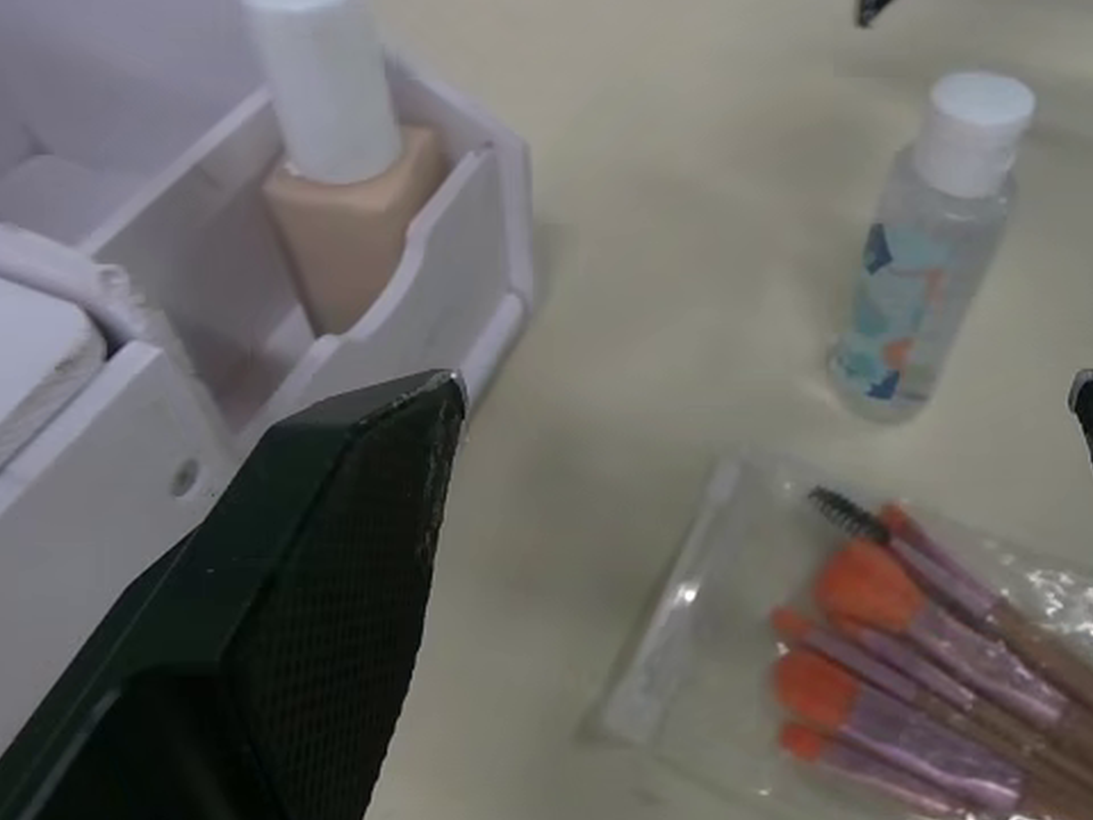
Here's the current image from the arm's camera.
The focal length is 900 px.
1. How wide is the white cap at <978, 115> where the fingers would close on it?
2.3 centimeters
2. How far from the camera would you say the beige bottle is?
21.3 centimeters
